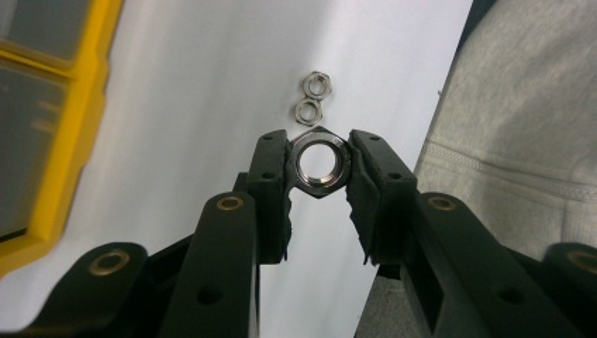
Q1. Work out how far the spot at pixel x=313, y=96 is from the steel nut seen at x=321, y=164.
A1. My estimate is 55 mm.

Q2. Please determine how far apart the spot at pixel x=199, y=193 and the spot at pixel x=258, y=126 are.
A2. They're about 74 mm apart.

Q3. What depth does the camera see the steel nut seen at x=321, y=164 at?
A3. Its depth is about 251 mm.

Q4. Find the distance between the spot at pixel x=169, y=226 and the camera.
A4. Roughly 251 mm.

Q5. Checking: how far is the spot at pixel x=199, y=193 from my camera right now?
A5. Around 250 mm.

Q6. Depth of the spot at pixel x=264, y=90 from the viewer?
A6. I'd estimate 246 mm.

